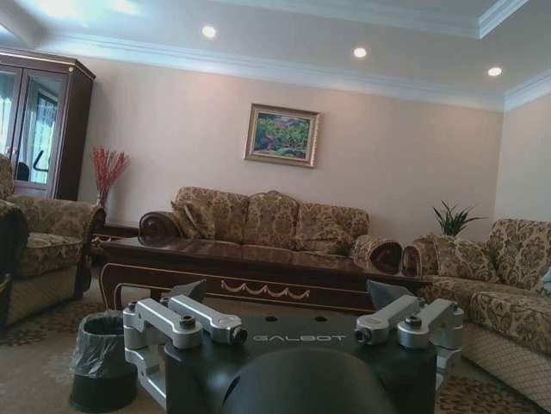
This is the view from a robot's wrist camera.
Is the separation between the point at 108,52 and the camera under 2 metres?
no
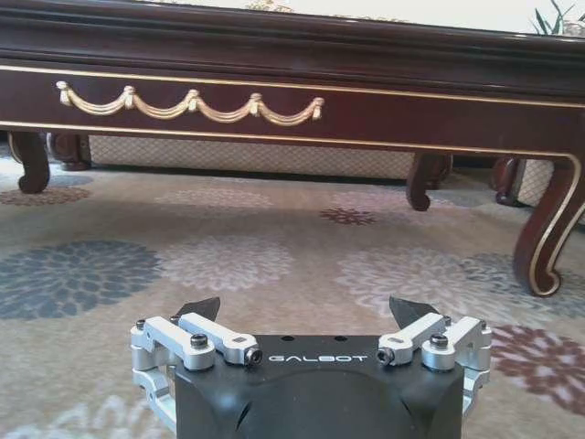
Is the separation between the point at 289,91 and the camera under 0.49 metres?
no
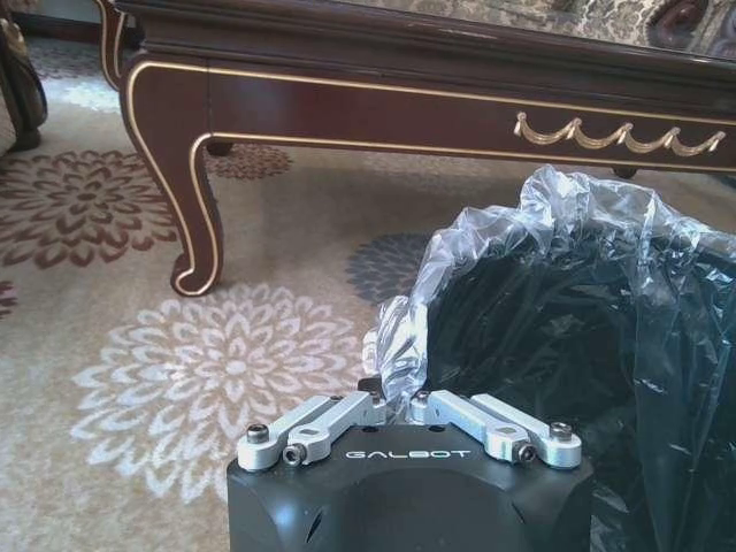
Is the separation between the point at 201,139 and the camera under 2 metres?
yes
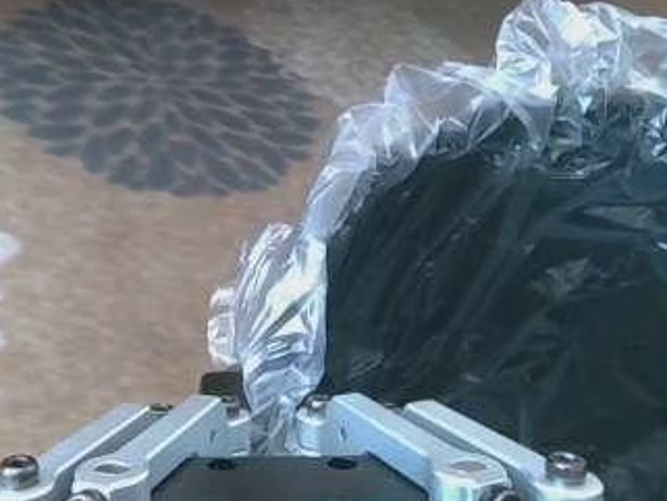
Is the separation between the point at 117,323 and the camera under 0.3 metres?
no
